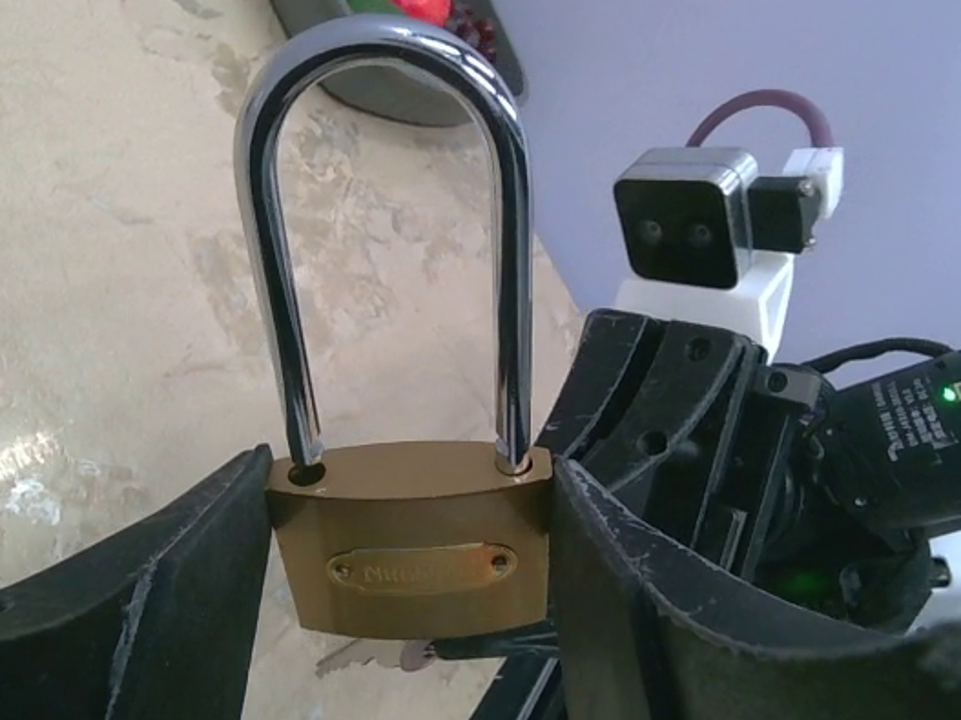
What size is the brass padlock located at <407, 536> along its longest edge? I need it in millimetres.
112

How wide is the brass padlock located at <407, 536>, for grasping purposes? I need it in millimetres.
46

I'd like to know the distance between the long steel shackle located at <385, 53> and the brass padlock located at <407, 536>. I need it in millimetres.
84

